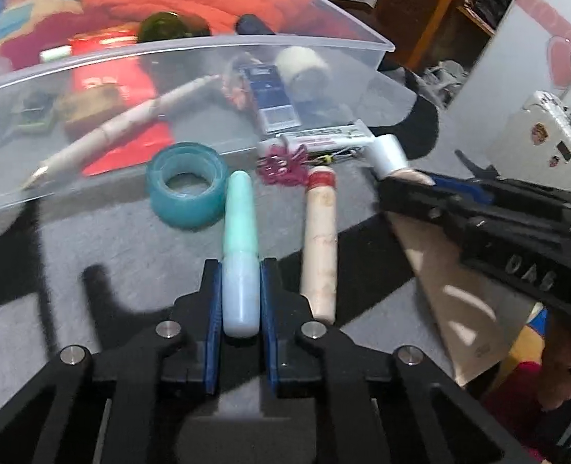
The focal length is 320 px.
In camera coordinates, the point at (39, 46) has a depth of 159 millimetres.
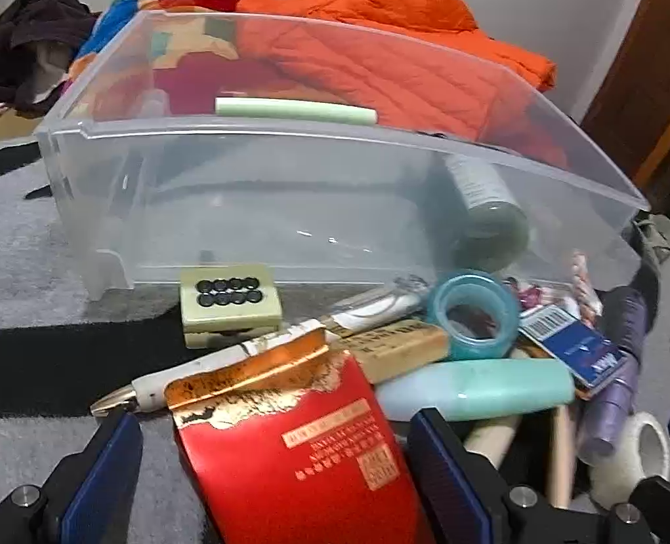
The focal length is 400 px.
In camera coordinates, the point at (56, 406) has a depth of 104 millimetres.
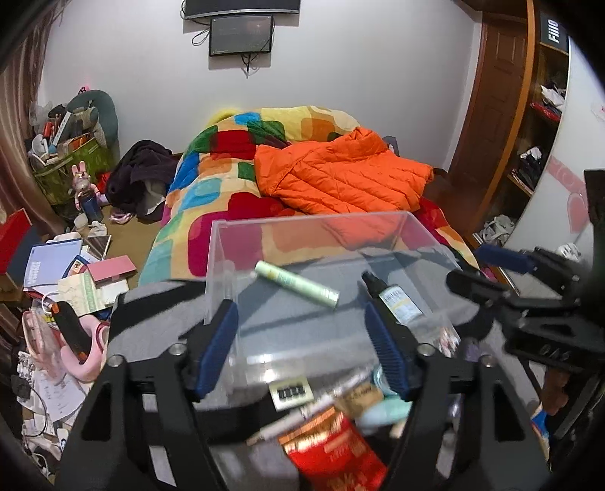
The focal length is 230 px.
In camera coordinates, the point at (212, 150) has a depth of 686 millimetres.
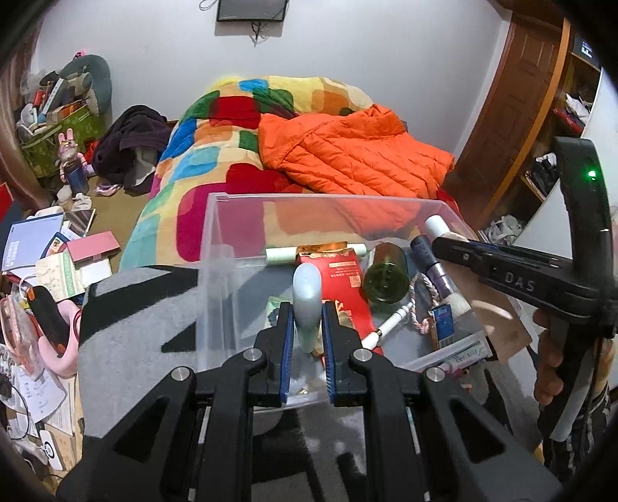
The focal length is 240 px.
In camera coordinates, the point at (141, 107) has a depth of 622 millimetres.
